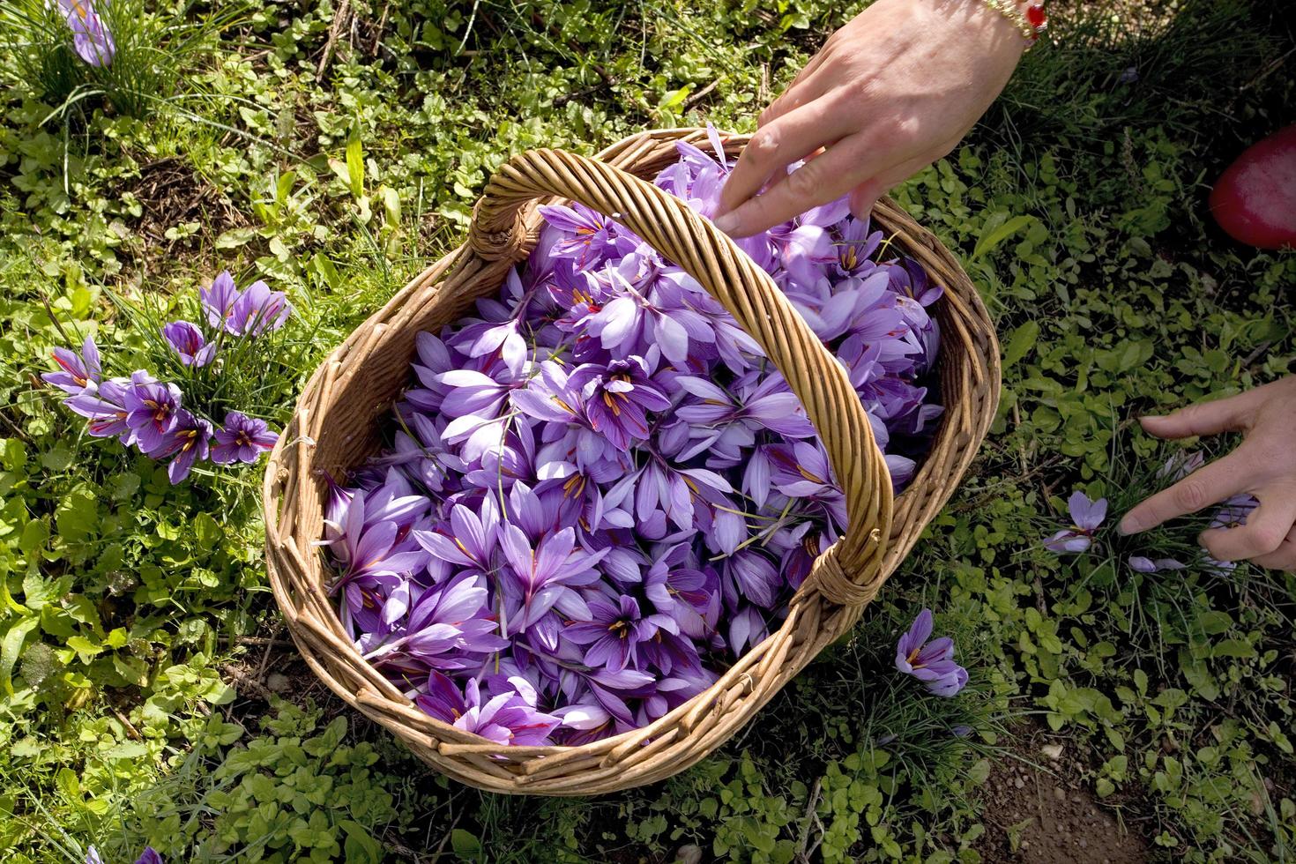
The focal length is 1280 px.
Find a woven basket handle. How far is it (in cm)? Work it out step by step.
Pixel: (744, 306)
Opposite edges: (546, 151), (888, 535)
Apparent size = √((888 − 546)² + (535 − 151)²) = 514 px
Actual size ≈ 23.8 cm
Distance = focal length × actual size ÷ apparent size = 1280 × 23.8 ÷ 514 = 59.3 cm
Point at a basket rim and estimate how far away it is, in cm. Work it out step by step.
Pixel: (725, 676)
Opposite edges: (315, 671), (994, 350)
Apparent size = √((994 − 315)² + (671 − 350)²) = 751 px
Actual size ≈ 37.0 cm
Distance = focal length × actual size ÷ apparent size = 1280 × 37.0 ÷ 751 = 63.1 cm
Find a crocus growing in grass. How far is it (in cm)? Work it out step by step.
Pixel: (244, 306)
Opposite edges: (198, 295), (288, 315)
Apparent size = √((288 − 198)² + (315 − 295)²) = 92 px
Actual size ≈ 5.6 cm
Distance = focal length × actual size ÷ apparent size = 1280 × 5.6 ÷ 92 = 77.9 cm
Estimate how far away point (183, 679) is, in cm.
76.8
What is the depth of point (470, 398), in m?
0.683
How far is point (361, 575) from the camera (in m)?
0.669
